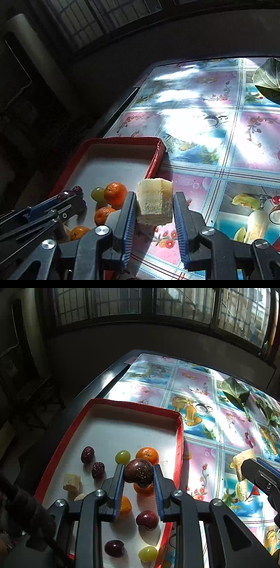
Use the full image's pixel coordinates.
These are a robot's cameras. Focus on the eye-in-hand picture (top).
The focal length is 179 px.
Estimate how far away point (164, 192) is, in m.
0.121
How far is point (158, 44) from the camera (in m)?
1.175
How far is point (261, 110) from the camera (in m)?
0.278
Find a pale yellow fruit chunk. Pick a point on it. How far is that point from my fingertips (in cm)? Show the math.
Where the fingertips would meet: at (155, 202), depth: about 12.9 cm
Pale yellow fruit chunk: at (155, 205), depth: about 11.4 cm
Ahead = object depth - fingertip depth = 11.4 - 12.9 = -1.5 cm
Right of the fingertips: about 0.0 cm
Down from the fingertips: about -0.2 cm
Total distance = sqrt(ahead^2 + right^2 + down^2) = sqrt((-1.5)^2 + 0.0^2 + (-0.2)^2) = 1.5 cm
